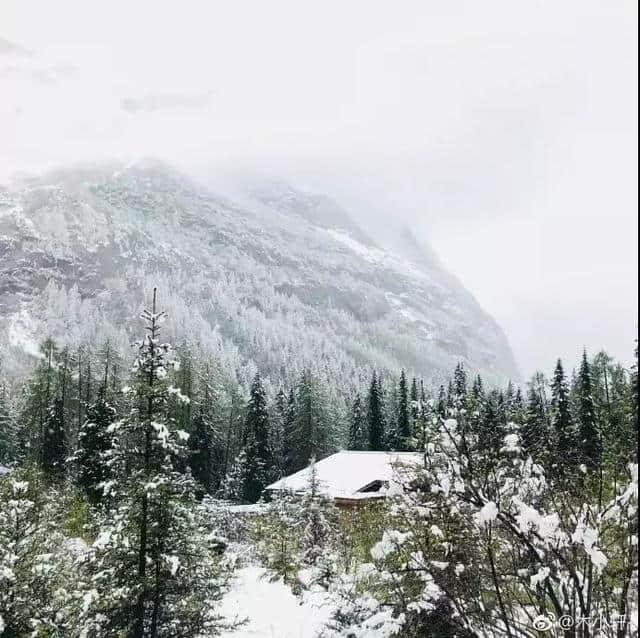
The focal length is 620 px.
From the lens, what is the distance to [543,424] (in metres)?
7.66

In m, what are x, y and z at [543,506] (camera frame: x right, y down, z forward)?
(2.40, 2.01, 6.71)

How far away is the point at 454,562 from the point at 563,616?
1185mm

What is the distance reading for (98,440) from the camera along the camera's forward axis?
43562 mm

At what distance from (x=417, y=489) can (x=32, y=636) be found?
42.8 ft

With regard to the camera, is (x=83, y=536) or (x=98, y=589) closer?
(x=98, y=589)

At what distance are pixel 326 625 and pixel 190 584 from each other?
10.7 ft

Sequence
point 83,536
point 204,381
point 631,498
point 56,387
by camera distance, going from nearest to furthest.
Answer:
1. point 631,498
2. point 83,536
3. point 56,387
4. point 204,381

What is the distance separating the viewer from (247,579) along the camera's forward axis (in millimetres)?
27703

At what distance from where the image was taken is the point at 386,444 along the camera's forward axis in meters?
67.2

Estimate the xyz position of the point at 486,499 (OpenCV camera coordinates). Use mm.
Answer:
(1421, 1540, 5332)

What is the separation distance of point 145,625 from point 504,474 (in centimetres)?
1056

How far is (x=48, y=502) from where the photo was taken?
23.4 m

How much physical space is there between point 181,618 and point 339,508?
84.8ft

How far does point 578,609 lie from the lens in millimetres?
5363

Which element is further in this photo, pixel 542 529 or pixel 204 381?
pixel 204 381

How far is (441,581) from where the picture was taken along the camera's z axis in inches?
216

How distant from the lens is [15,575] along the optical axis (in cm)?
1573

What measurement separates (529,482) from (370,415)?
6277cm

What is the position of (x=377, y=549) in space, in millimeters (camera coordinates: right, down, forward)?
(547, 2193, 5945)

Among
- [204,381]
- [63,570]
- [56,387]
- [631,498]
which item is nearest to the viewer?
[631,498]

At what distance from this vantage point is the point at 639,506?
4117mm

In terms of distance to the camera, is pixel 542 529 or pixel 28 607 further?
pixel 28 607
